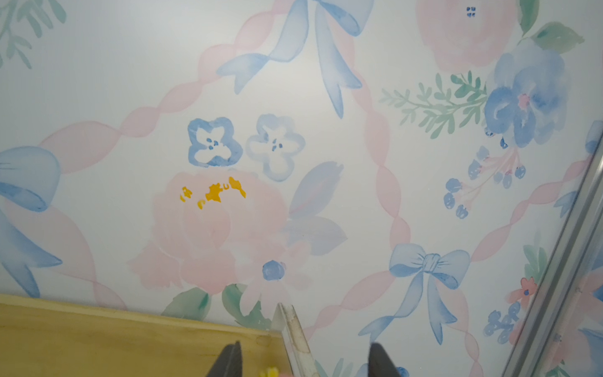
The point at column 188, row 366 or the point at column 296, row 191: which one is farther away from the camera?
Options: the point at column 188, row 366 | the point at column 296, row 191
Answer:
the point at column 296, row 191
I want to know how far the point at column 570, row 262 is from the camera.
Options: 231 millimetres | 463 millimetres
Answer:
463 millimetres
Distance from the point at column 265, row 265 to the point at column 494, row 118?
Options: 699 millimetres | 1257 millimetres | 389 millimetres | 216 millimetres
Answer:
389 millimetres
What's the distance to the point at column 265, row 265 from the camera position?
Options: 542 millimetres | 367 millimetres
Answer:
367 millimetres
